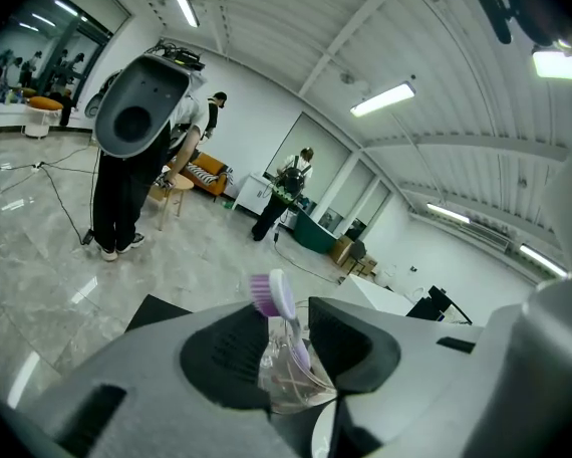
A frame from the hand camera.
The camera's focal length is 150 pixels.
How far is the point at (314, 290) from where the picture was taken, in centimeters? 191.8 centimeters
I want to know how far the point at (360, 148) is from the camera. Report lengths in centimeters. 326.8 centimeters
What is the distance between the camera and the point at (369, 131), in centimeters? 259.3 centimeters
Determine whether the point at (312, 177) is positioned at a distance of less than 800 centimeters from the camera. Yes
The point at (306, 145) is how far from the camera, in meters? 3.181 meters
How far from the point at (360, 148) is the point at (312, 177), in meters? 1.449 meters
